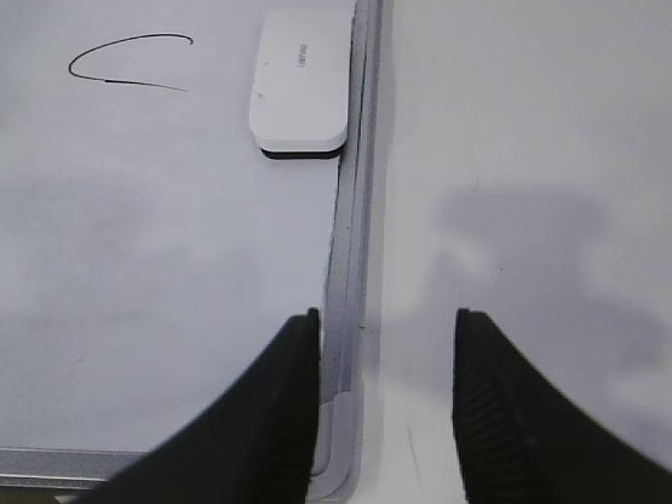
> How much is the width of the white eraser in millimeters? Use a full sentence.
Measured across, the white eraser comes to 60 millimetres.
